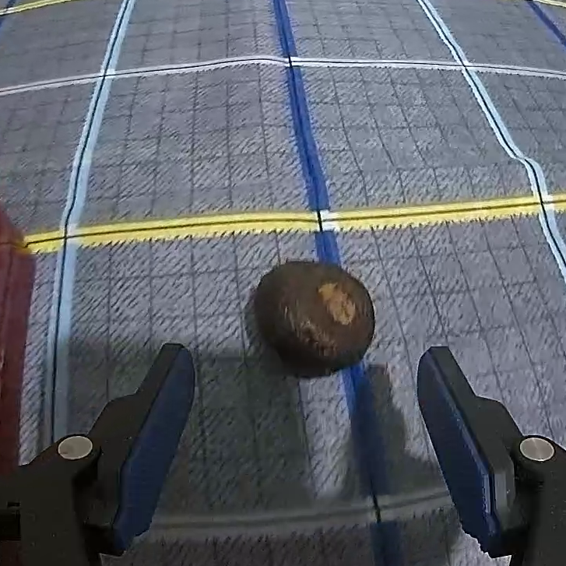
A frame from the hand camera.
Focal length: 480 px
Question: Could you estimate how far the dark wrinkled fruit is from the camera?
Answer: 13.7 centimetres

Question: need width of the dark wrinkled fruit
Answer: 3.7 centimetres

